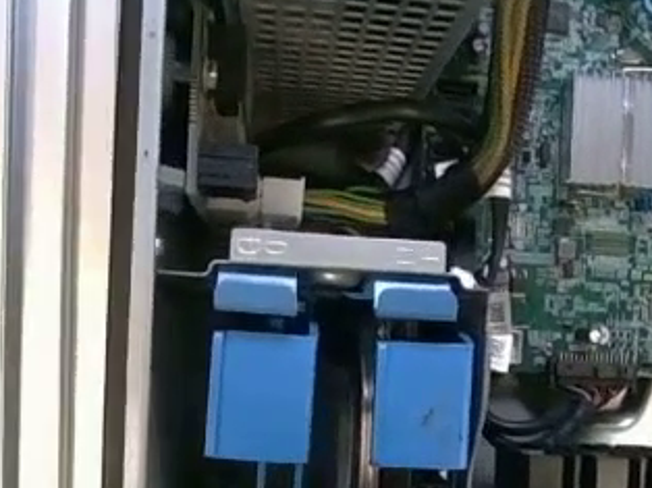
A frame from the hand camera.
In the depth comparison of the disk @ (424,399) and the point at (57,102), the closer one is the disk @ (424,399).
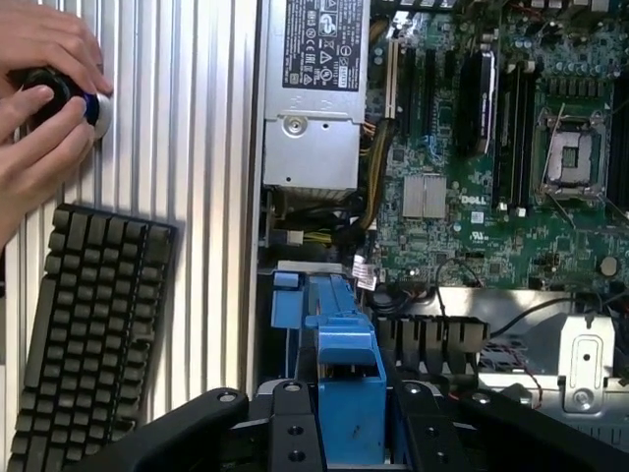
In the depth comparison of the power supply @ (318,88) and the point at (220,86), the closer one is the power supply @ (318,88).
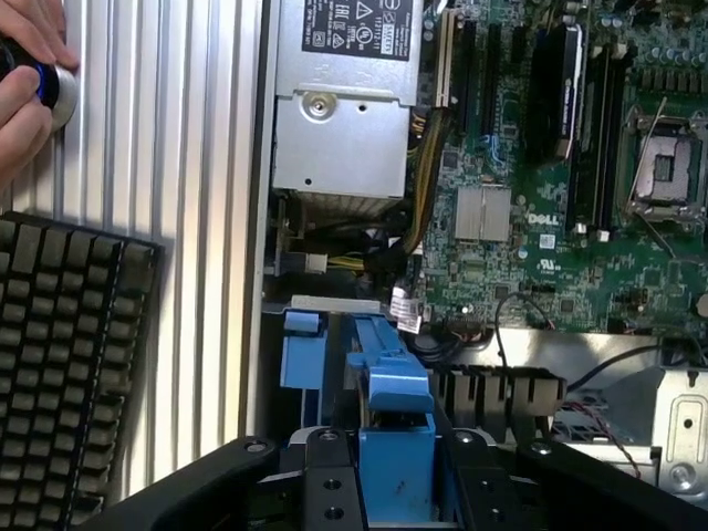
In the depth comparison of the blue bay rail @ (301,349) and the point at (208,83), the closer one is the blue bay rail @ (301,349).
